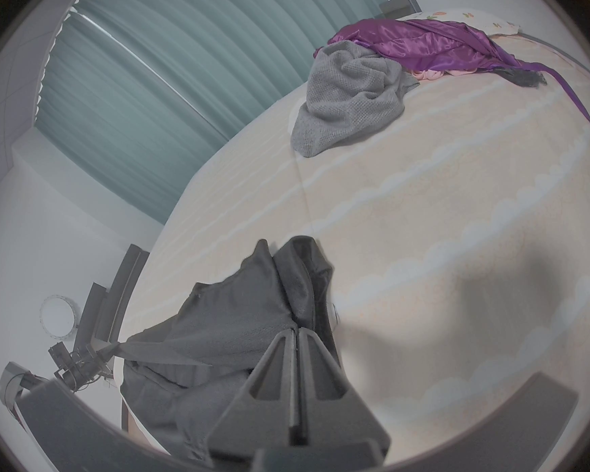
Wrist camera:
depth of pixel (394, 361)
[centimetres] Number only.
7.6
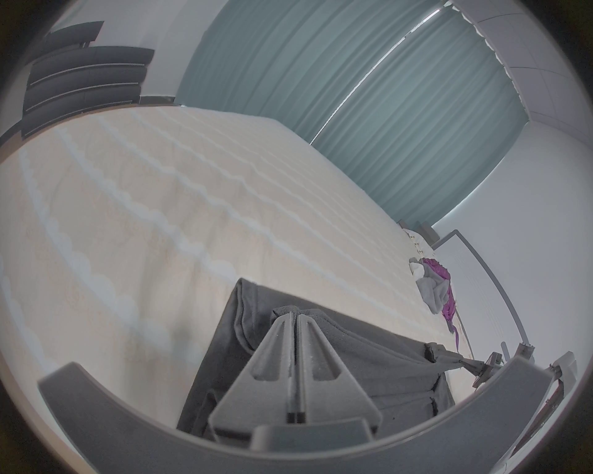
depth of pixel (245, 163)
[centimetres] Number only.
30.8
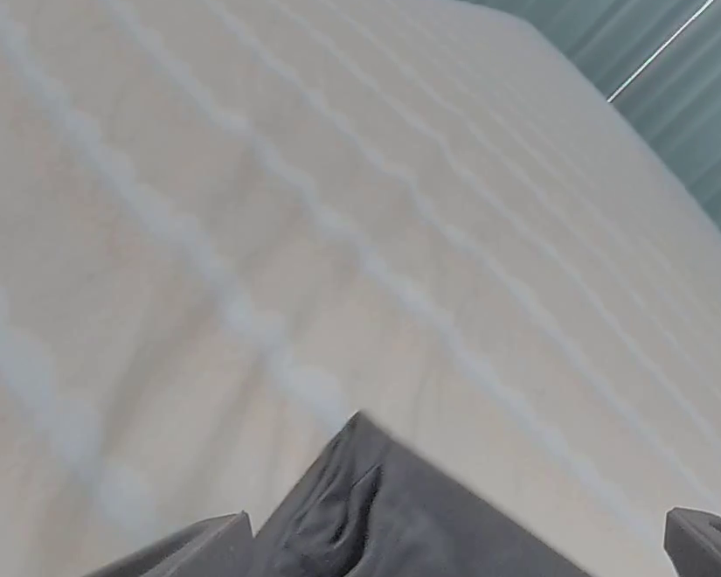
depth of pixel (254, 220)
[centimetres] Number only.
21.6
